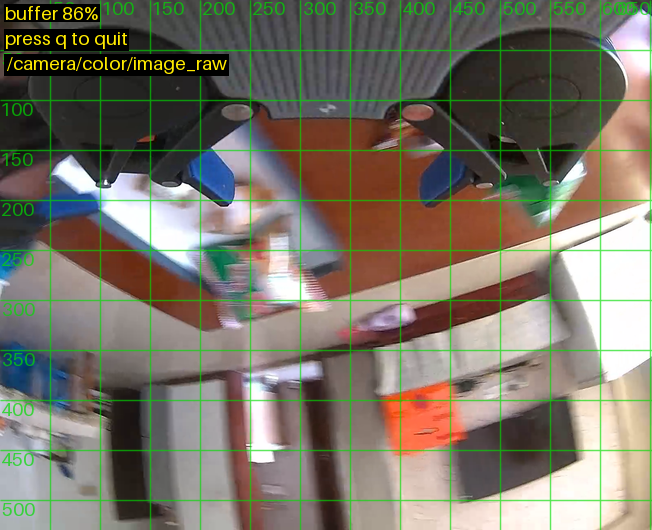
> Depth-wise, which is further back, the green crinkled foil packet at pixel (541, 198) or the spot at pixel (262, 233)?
The spot at pixel (262, 233)
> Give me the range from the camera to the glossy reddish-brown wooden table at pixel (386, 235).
0.39m
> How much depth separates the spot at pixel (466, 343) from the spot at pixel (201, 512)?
0.47m
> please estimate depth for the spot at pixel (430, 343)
1.74m
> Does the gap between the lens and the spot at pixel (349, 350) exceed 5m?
No
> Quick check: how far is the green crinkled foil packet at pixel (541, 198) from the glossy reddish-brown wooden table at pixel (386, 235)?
0.21m
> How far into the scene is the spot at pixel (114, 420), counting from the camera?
3.19m
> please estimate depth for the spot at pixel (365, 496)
1.77m
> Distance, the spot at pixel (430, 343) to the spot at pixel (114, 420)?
4.24m
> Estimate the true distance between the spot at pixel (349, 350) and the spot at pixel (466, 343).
0.95m
